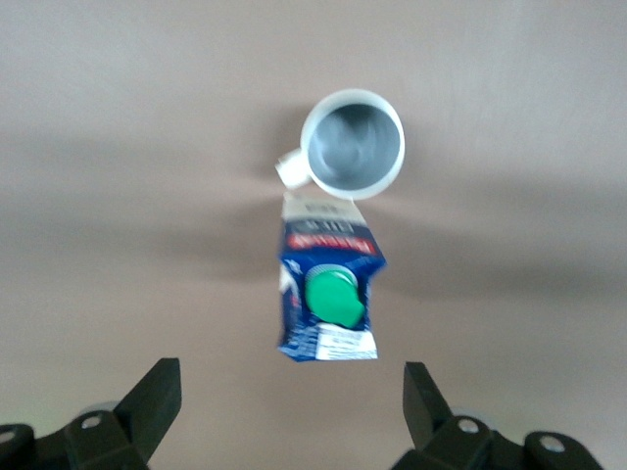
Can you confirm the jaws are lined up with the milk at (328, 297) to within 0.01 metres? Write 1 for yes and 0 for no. 0
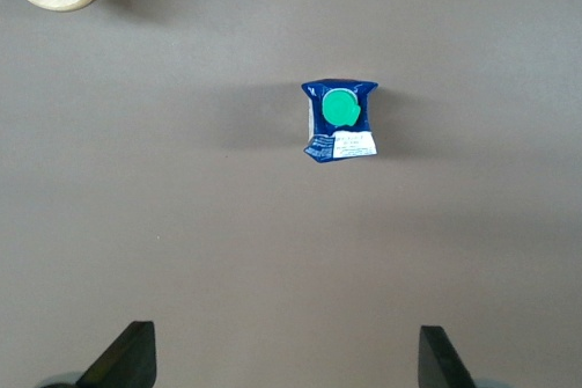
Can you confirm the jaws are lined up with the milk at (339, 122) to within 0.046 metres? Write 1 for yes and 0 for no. 0
